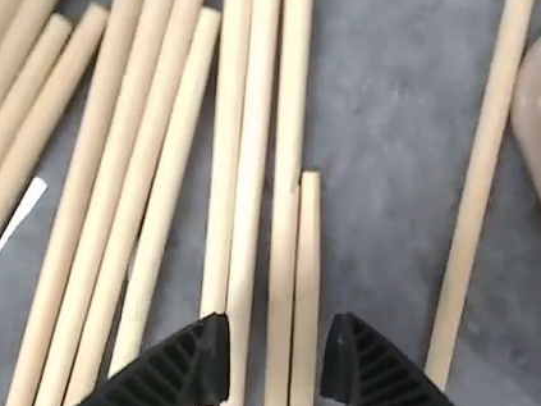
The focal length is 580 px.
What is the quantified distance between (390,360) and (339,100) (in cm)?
5.7

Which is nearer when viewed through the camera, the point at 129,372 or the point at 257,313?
the point at 129,372

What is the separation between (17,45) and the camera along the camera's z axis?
0.118 meters

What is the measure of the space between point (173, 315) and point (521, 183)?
0.287 ft

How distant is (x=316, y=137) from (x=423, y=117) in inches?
0.97

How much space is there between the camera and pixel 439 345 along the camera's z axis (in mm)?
137

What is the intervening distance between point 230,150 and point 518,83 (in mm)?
65

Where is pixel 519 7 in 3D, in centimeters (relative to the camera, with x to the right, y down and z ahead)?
(5.3, -4.2, 12.6)

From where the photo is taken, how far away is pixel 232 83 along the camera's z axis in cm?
12.4

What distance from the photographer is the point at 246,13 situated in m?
0.122

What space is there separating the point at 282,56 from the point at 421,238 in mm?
53

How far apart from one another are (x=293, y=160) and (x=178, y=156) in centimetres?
2.5

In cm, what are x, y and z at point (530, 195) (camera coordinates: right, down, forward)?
(6.1, -0.2, 13.6)

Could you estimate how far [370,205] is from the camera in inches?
5.28

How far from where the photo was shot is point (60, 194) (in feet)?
0.421

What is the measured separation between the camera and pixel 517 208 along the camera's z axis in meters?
0.137

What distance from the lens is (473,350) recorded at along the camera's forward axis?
0.142m

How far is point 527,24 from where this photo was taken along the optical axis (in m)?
0.127

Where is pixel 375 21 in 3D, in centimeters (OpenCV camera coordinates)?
(2.3, -3.9, 12.7)
